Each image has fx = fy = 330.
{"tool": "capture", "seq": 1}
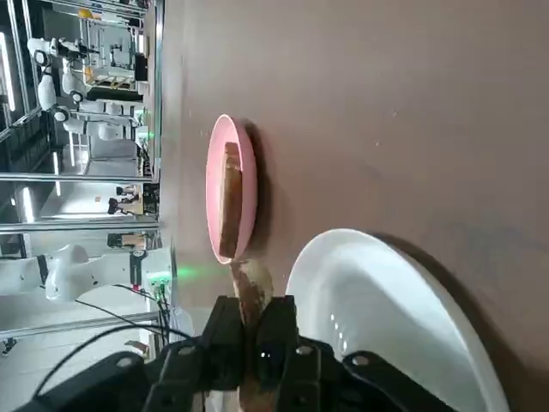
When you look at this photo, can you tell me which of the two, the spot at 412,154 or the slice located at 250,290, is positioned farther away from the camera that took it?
The spot at 412,154.

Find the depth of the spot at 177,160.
109.9 centimeters.

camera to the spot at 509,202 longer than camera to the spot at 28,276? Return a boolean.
False

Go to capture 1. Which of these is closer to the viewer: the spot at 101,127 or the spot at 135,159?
The spot at 101,127.

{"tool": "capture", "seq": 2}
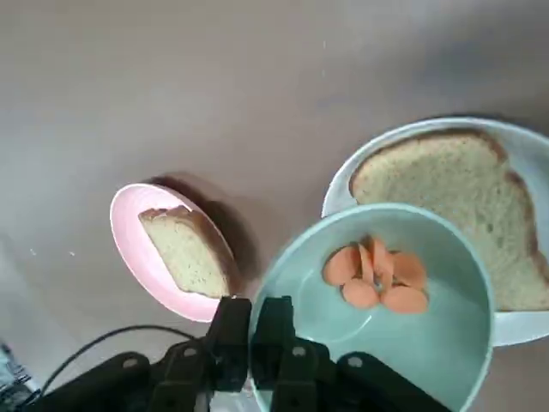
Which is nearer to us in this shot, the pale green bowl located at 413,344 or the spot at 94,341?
The pale green bowl located at 413,344.

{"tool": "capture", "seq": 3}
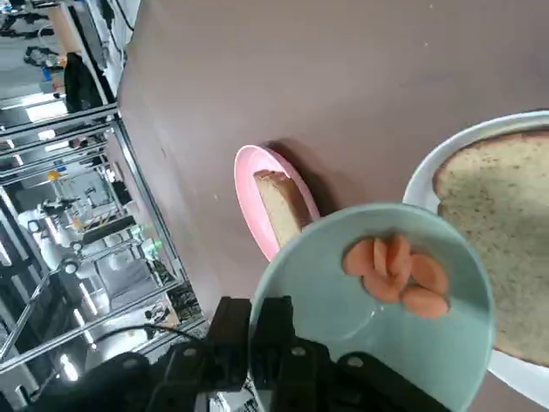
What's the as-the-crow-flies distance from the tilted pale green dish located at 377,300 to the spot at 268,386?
9.1 centimeters.

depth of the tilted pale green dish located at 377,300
18.3 centimeters.

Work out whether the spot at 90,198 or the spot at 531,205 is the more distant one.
The spot at 90,198.

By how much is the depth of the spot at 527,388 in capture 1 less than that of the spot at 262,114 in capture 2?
15.6 centimeters.

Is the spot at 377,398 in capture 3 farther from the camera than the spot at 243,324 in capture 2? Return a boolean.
False

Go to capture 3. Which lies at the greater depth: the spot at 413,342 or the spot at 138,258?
The spot at 138,258.

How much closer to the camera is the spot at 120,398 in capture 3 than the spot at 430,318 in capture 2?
7.9 centimeters.

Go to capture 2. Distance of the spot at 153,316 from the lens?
56.5 centimeters.

